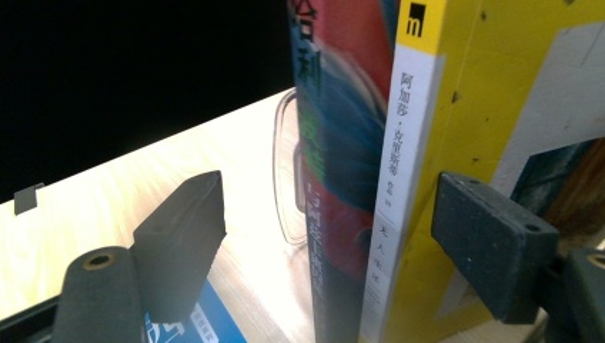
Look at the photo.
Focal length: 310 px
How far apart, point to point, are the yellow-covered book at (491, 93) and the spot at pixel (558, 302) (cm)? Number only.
6.2
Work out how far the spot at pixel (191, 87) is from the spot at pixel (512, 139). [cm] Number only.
71.0
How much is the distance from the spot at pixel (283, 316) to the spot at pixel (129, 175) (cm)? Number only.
27.5
